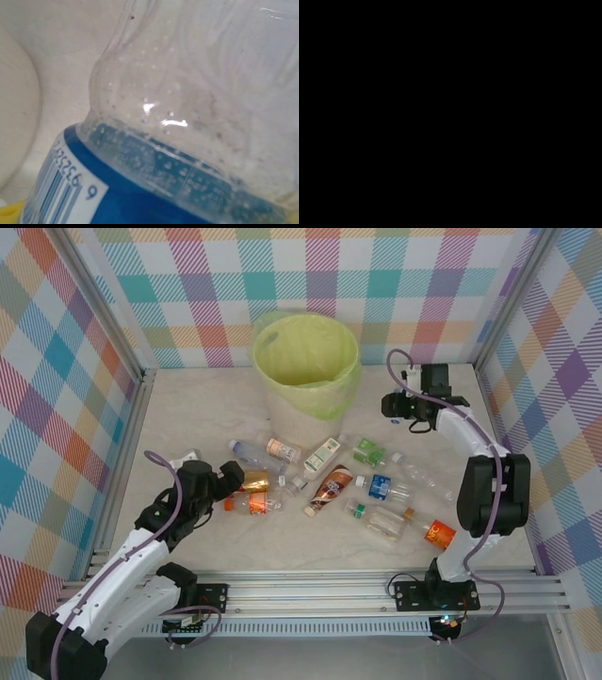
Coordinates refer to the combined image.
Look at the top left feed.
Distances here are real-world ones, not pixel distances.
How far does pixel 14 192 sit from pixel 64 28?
0.185 metres

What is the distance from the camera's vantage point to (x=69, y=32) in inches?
11.30

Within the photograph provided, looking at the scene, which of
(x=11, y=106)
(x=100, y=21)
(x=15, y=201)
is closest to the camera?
(x=11, y=106)

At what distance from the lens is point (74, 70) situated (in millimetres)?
272

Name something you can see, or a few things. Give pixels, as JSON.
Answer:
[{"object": "blue-labelled bottle", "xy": [205, 126]}]

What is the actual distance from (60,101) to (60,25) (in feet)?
0.306

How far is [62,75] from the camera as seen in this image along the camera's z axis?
0.273m

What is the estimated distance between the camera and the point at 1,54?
0.196m

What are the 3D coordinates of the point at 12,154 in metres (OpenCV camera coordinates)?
(-0.123, 0.038, 0.224)

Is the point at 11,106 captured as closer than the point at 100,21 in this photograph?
Yes

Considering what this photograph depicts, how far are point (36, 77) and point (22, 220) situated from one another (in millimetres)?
217

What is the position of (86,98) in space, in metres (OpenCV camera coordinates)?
(-0.064, -0.014, 0.262)

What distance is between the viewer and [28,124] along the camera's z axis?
236 mm

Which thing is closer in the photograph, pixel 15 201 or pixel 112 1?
pixel 15 201

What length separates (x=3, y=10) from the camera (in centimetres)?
31.2

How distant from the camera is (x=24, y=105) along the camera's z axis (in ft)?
0.743

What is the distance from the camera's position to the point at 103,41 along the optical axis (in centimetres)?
27.7

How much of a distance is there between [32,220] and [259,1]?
0.258m
